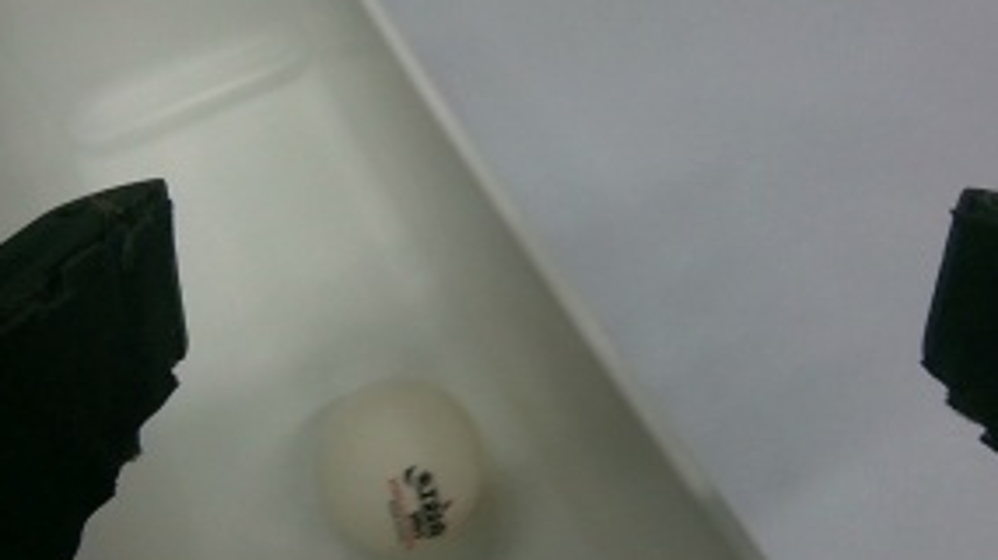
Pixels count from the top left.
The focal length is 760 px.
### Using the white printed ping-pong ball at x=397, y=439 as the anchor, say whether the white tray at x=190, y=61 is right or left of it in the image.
left

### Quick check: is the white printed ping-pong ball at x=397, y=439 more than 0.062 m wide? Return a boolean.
false

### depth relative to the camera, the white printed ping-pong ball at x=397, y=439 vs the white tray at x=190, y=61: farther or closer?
closer

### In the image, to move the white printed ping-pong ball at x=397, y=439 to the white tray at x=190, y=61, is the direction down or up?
up

